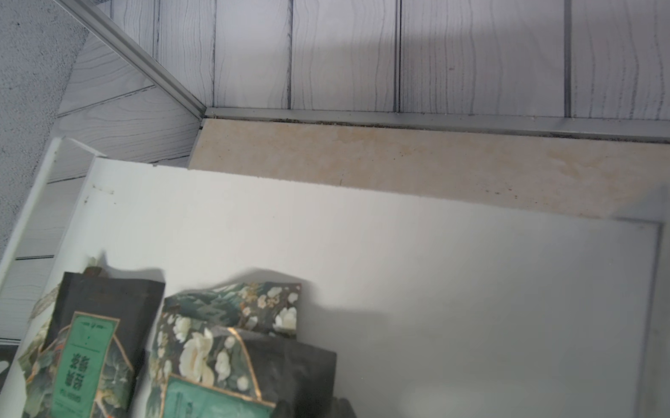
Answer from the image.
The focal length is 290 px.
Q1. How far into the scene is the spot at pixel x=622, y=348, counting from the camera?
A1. 7.8 centimeters

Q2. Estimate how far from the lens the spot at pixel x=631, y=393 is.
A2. 7.4 centimeters

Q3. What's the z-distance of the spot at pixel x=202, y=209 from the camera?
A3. 14.7 centimeters

